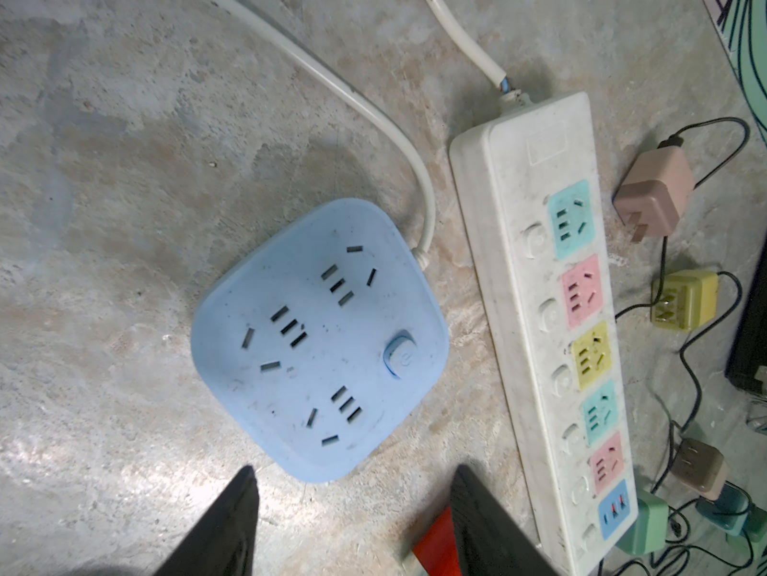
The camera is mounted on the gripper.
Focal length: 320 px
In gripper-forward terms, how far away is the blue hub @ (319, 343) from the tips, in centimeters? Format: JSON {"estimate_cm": 4.6}
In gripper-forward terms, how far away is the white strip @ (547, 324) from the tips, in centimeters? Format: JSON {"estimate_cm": 9.6}
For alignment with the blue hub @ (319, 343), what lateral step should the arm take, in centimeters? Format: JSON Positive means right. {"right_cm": -1.4}
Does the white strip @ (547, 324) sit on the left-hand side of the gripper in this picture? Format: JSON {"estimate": false}
